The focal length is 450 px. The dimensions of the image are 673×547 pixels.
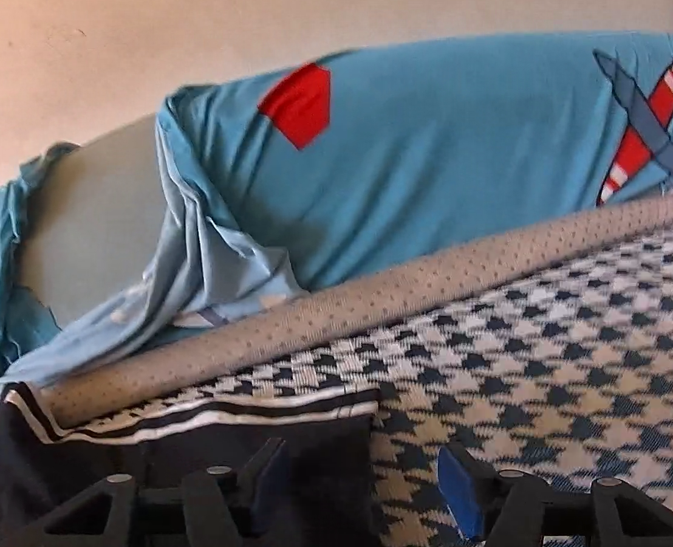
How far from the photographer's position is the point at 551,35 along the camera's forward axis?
31.6 centimetres

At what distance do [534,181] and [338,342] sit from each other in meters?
0.189

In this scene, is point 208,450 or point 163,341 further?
point 163,341

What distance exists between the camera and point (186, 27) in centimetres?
32.3

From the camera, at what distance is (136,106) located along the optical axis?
33.7 centimetres

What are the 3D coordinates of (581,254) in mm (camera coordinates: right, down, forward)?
(174, -18, 292)

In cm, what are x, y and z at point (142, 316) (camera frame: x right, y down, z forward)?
(-12.1, 2.3, 26.5)

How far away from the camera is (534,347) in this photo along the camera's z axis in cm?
21.8

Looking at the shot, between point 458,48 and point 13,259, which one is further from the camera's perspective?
point 458,48

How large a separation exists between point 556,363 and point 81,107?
396 millimetres

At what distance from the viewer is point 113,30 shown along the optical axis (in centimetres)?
31.0

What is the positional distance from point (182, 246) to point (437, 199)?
0.562ft

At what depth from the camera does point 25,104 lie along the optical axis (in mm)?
311

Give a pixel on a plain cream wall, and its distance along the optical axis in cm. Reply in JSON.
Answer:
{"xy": [116, 14], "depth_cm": 30.6}

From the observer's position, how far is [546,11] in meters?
0.360

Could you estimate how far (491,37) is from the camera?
1.030 feet

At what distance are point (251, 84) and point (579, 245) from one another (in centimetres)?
25.5

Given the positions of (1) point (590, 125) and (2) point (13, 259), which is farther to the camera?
(1) point (590, 125)
